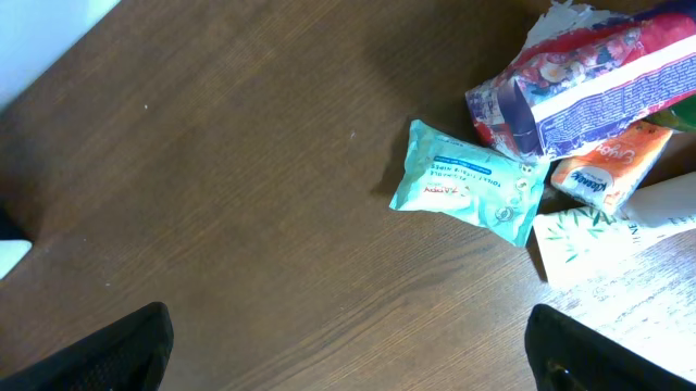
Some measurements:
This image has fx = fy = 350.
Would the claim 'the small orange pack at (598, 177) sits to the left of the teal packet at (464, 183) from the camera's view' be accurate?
No
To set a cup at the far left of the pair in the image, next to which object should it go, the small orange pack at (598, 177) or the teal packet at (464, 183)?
The teal packet
